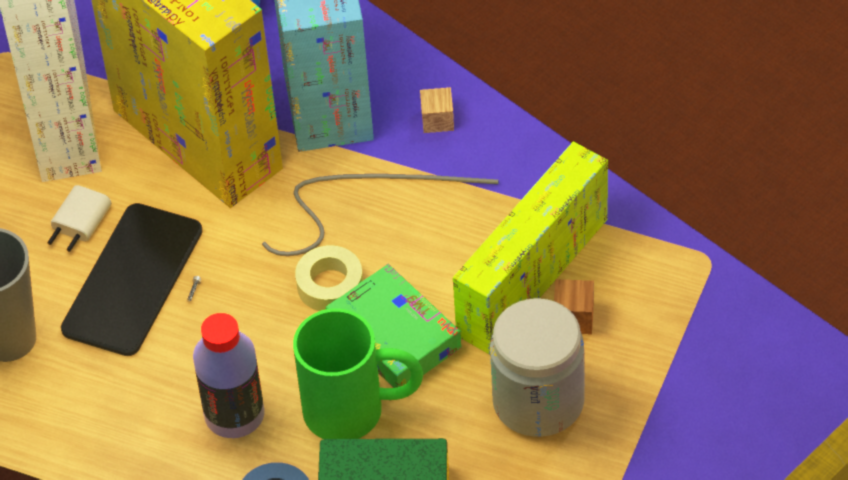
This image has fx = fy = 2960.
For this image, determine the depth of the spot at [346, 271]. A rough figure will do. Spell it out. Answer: Two hundred fifty-three centimetres.
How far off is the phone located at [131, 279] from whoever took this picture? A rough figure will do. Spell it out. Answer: Two hundred fifty-four centimetres.
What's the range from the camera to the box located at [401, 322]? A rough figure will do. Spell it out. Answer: Two hundred forty-seven centimetres.
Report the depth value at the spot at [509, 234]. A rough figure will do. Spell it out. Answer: Two hundred forty-five centimetres.
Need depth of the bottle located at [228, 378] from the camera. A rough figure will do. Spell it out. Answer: Two hundred thirty-eight centimetres.
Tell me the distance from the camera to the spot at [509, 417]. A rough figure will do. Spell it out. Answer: Two hundred forty-two centimetres.
